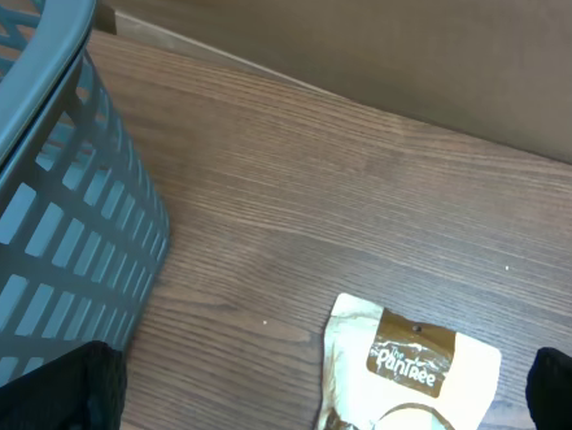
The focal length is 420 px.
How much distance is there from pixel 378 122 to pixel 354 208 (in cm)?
10.8

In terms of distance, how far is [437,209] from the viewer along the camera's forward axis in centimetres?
42.4

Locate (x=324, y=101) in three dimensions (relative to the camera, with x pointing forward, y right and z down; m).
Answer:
(0.482, 0.046, -0.129)

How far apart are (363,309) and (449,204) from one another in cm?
14.4

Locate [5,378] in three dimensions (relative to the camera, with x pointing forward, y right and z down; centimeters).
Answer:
(21.1, -13.3, 7.8)

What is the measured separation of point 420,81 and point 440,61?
0.117 feet

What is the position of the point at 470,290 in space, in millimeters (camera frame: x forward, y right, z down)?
(391, 178, 73)

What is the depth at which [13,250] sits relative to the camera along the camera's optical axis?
18.8cm

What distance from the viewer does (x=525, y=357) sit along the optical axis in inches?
14.39

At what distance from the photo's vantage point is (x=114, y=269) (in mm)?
294

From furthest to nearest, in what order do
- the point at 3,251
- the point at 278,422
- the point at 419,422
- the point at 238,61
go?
the point at 238,61
the point at 278,422
the point at 419,422
the point at 3,251

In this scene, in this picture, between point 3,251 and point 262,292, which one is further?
point 262,292

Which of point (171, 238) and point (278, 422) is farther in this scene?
point (171, 238)

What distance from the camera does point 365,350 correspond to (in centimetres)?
35.6

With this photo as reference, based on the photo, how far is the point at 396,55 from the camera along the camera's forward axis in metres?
0.422

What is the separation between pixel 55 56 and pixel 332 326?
295 millimetres

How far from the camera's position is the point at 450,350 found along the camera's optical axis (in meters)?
0.355

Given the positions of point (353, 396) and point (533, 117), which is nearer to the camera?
point (353, 396)

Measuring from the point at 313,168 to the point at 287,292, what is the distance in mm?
136

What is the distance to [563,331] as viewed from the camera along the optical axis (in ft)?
1.216

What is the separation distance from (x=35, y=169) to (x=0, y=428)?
146 millimetres

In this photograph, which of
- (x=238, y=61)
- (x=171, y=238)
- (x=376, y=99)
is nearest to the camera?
(x=171, y=238)

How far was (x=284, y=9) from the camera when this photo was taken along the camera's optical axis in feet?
1.453
